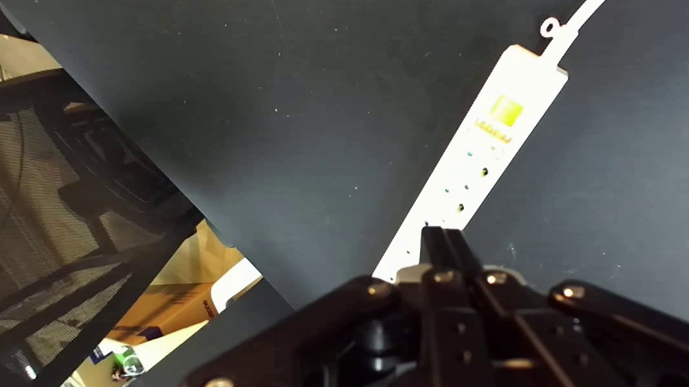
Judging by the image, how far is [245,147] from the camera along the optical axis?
567mm

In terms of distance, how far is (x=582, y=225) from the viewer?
408mm

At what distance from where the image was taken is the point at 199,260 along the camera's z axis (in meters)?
2.038

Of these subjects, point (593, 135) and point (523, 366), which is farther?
point (593, 135)

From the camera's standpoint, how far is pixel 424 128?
1.469 feet

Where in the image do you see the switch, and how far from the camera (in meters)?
(507, 111), 0.371 meters

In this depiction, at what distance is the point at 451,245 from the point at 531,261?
33.2cm

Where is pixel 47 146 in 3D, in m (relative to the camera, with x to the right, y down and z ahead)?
(-0.517, -0.081, 0.843)

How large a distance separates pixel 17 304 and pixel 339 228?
0.503 m

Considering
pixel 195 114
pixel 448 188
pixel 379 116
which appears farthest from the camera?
pixel 195 114

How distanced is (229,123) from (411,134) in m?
0.229

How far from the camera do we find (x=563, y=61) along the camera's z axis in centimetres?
36.8

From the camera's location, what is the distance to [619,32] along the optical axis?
343 mm

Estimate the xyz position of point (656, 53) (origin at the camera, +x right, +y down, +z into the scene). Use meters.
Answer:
(0.225, -0.101, 0.337)

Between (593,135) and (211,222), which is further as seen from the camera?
(211,222)

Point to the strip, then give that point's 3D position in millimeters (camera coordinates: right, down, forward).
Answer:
(443, 188), at (91, -5, 432)

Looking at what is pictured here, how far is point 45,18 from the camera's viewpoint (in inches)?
25.64

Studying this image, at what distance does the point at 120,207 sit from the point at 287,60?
54.4 centimetres

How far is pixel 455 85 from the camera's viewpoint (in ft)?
1.370

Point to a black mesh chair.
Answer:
(60, 229)
